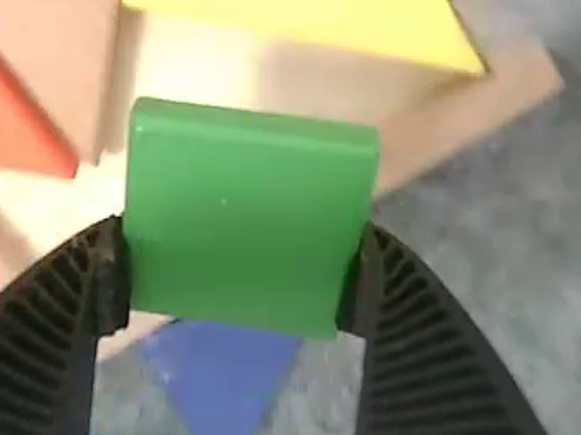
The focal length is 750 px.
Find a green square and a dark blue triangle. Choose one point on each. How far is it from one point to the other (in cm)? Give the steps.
Green square: at (245, 215), depth: about 11.6 cm
Dark blue triangle: at (220, 372), depth: about 16.9 cm
Gap in the image plane: about 4.2 cm
Depth gap = 16.9 - 11.6 = 5.3 cm
Straight-line distance = sqrt(gap in the image plane^2 + depth gap^2) = sqrt(4.2^2 + 5.3^2) = 6.8 cm
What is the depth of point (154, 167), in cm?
11.4
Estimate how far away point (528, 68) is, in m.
0.14
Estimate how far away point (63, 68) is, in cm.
14.0
